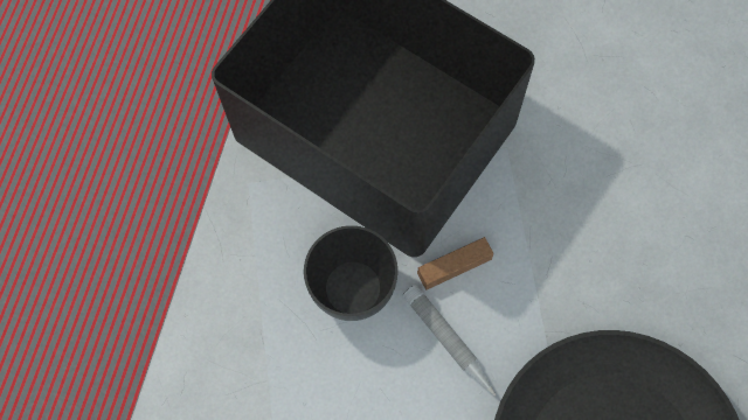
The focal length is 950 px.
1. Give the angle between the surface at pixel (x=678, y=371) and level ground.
38 degrees
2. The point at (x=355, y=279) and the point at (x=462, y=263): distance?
4.4 in
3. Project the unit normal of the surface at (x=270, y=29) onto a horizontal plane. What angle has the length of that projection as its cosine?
0 degrees
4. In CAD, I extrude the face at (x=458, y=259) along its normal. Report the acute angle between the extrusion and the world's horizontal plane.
90 degrees
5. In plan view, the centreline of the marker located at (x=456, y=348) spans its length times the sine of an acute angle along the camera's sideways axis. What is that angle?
35 degrees
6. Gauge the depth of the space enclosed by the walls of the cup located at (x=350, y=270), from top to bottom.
2.6 in
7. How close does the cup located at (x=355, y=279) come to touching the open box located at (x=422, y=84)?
0.6 in
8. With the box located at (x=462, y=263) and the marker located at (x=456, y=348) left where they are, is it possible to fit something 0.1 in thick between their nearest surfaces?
yes
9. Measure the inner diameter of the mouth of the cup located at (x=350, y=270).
3.4 in
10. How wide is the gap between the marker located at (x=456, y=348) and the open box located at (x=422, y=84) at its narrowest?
1.3 in
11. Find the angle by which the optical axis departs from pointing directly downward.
20 degrees
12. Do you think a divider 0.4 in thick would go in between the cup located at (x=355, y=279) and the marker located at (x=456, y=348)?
yes
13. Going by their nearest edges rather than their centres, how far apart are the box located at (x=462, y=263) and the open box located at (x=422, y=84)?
0.6 in
